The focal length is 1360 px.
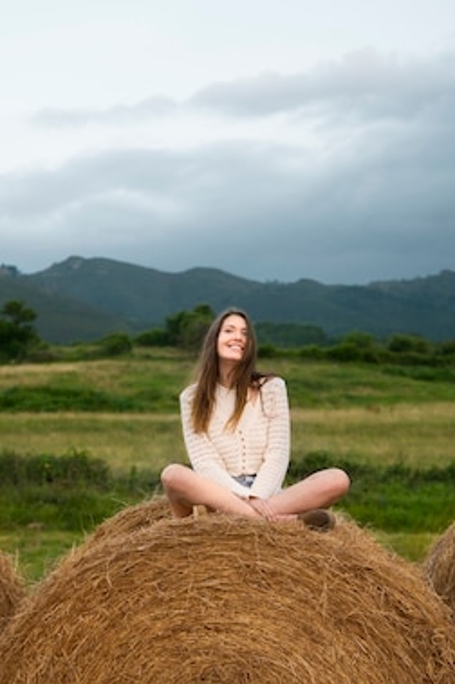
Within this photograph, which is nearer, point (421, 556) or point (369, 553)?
point (369, 553)

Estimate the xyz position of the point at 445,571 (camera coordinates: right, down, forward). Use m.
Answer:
(1.07, 1.13, 6.66)

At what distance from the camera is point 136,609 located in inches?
186

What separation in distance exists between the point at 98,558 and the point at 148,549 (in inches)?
7.2

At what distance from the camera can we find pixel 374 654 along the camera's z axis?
15.5 feet

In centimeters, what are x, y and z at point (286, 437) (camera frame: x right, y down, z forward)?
(27, 44, 628)

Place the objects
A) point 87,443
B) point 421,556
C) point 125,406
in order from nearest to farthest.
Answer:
point 421,556
point 87,443
point 125,406

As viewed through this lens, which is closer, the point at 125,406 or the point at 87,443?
the point at 87,443

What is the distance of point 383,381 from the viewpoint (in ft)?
148

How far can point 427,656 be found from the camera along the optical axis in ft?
15.5

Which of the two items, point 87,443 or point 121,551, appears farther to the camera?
point 87,443

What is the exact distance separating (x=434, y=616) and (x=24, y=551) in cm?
821

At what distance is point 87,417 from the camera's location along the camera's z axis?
33149 millimetres

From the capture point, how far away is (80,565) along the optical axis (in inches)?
189

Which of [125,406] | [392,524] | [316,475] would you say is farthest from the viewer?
[125,406]

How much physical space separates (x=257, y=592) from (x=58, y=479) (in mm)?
13750

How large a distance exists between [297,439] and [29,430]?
5.89 meters

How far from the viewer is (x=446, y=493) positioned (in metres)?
18.6

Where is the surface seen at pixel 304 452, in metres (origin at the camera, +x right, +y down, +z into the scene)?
(1.36, 1.94, 24.00)

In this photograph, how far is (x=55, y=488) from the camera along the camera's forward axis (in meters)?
17.3

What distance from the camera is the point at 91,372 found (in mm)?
44793

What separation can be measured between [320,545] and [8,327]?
54.3 metres

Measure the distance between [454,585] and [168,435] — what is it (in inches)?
879
